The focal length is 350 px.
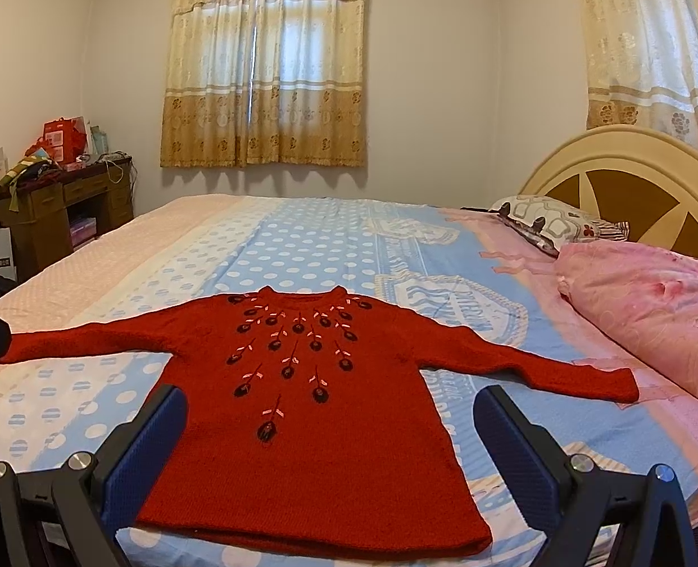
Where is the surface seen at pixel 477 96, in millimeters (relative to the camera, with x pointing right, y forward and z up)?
(933, 2086, 1330)

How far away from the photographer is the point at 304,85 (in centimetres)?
207.6

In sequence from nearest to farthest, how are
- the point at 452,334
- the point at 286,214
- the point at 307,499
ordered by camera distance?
the point at 307,499 < the point at 452,334 < the point at 286,214

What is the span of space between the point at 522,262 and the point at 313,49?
6.535 ft

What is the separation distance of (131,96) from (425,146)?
2326 mm

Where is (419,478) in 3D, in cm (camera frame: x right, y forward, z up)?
(6.8, 28.1, -18.1)

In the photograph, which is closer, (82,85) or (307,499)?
(307,499)

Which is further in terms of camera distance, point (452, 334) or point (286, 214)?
point (286, 214)

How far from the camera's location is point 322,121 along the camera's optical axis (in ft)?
7.139

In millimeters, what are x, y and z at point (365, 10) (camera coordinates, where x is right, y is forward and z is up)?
(149, 1862, 1913)

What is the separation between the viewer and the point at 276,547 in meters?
0.207

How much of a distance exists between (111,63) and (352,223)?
2.613 m

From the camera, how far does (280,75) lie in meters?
2.042

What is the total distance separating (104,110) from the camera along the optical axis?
6.775 feet

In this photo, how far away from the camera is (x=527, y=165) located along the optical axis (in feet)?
5.868

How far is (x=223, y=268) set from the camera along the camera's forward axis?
0.787 meters

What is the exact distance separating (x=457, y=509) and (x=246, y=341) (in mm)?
398

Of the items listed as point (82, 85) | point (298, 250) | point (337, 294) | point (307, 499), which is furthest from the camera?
point (82, 85)

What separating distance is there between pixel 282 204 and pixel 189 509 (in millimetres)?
1364

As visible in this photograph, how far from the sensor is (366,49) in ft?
6.538

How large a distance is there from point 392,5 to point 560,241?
204.0cm

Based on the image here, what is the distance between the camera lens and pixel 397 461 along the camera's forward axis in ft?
1.002

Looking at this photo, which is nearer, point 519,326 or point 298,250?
point 519,326
